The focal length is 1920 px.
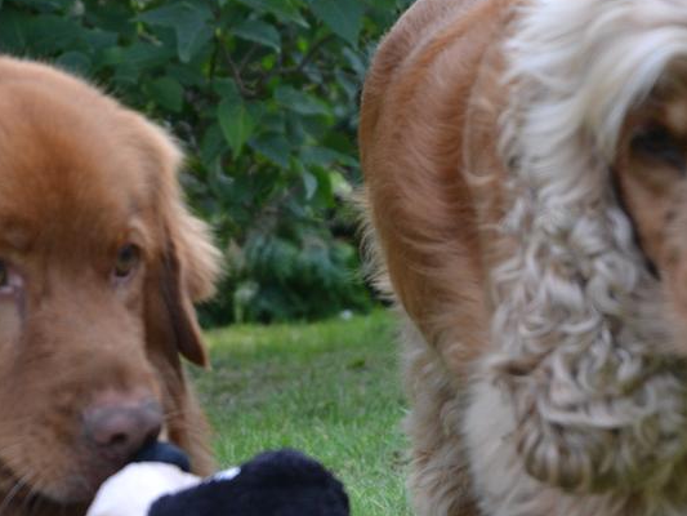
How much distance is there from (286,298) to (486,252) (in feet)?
27.2

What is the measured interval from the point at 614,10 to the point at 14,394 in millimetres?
1128

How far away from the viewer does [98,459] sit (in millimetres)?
2959

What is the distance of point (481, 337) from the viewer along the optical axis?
3.87 meters

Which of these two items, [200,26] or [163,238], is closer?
[163,238]

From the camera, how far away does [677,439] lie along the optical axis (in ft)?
10.4

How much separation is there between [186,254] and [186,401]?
27 cm

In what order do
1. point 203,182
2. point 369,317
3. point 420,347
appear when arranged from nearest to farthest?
point 420,347
point 203,182
point 369,317

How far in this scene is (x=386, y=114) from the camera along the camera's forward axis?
4627 mm

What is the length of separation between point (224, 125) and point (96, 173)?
274 centimetres

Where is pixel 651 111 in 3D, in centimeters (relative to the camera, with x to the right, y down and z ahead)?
(48, -23, 303)

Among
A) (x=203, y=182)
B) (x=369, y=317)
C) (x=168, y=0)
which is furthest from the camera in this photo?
(x=369, y=317)

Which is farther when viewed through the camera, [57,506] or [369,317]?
[369,317]

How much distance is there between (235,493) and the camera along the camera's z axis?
278 cm

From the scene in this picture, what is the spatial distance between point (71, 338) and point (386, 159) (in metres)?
1.62

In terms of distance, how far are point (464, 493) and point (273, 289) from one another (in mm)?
7440

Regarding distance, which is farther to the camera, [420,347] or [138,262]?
[420,347]

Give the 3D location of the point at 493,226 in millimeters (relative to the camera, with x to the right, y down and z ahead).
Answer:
(290, -61, 3728)

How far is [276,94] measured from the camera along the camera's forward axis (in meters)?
6.16

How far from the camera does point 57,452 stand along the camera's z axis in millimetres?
2959

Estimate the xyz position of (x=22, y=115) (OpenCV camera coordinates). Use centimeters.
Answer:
(-53, -23, 315)

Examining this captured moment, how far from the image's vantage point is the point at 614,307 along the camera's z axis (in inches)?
124

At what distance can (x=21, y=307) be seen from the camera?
304 centimetres
